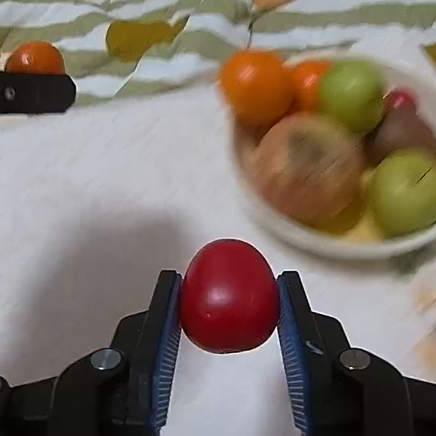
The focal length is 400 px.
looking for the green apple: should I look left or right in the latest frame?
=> right
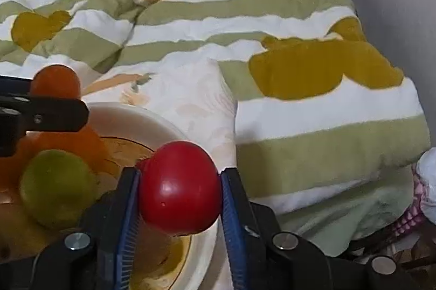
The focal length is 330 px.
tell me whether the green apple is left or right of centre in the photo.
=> left
